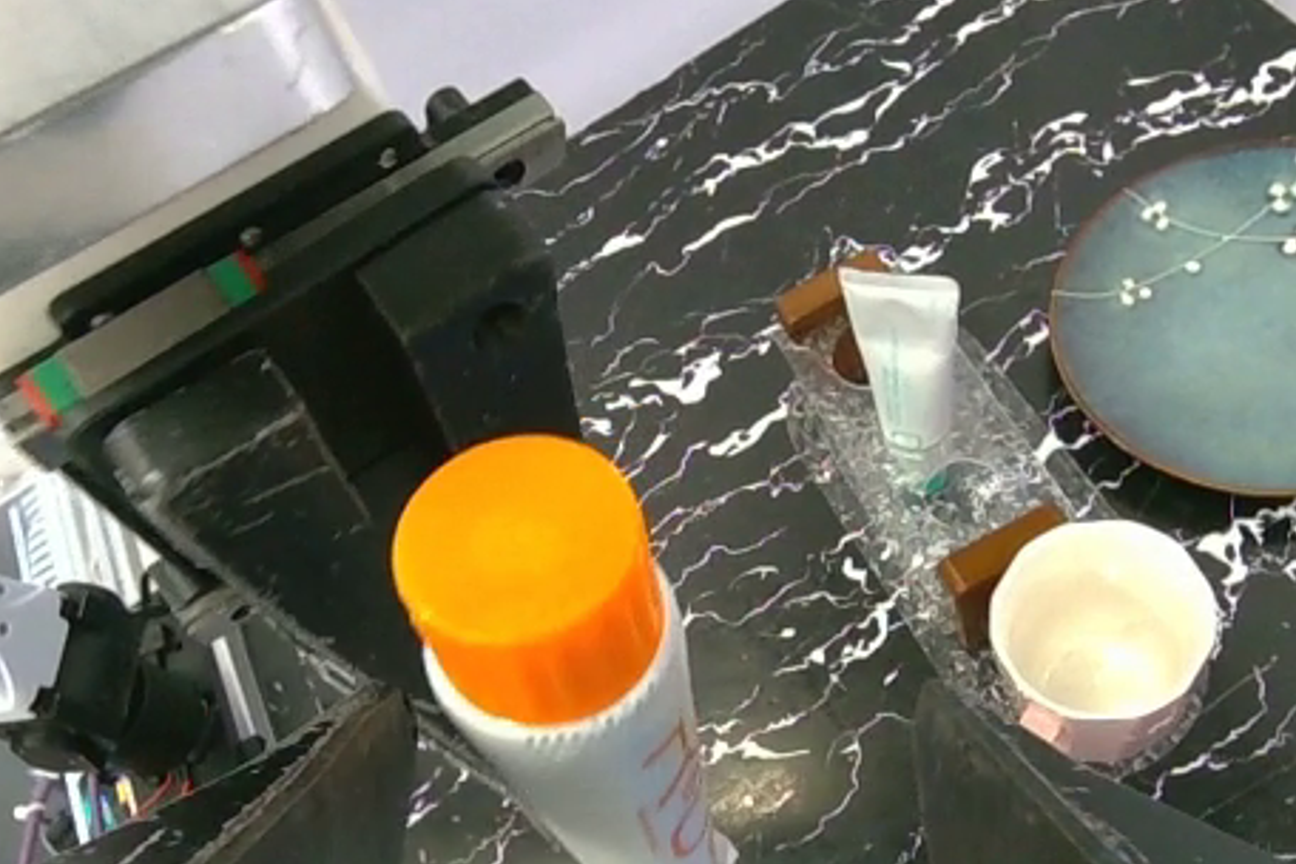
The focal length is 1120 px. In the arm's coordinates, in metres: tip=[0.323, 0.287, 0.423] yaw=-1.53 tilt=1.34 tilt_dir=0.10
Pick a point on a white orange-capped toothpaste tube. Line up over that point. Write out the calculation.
White orange-capped toothpaste tube: pixel (535, 592)
Spot straight below the gripper: (668, 714)
Error right in the image ≈ -0.001 m
Error up in the image ≈ -0.001 m
Image right, in the arm's axes = (cos(yaw), sin(yaw)) = (cos(-1.53), sin(-1.53)) = (0.041, -0.999)
Image up, in the arm's axes = (-sin(yaw), cos(yaw)) = (0.999, 0.041)
Move = error right * image right + error up * image up = -0.001 * (0.041, -0.999) + (-0.001) * (0.999, 0.041) = (-0.001, 0.001) m
Goal = tip + move = (0.323, 0.287) + (-0.001, 0.001) = (0.322, 0.288) m
Length of the move = sqrt((-0.001)^2 + 0.001^2) = 0.001 m
Lined up before the move (within 0.02 m)? 0.001 < 0.02, so yes
